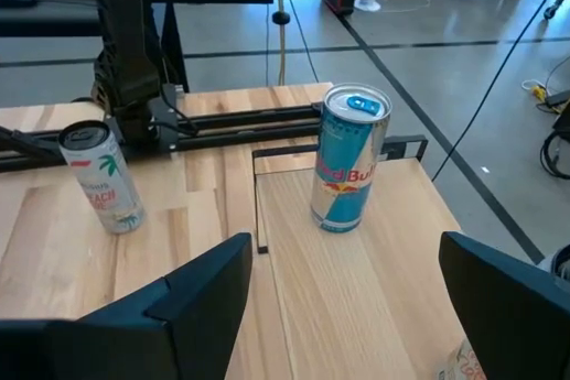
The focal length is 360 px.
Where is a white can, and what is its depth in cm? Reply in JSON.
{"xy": [90, 149], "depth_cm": 39.5}
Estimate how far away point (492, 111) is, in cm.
238.5
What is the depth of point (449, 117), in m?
2.29
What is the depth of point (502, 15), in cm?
363.6
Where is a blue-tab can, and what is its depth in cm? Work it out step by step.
Position in the image: (357, 105)
Edges: (318, 151), (375, 164)
Apparent size = sqrt((375 - 318)^2 + (164 - 151)^2) = 58 px
Actual size: about 4.7 cm
Distance = focal length * actual size / apparent size = 360 * 4.7 / 58 = 29.2 cm
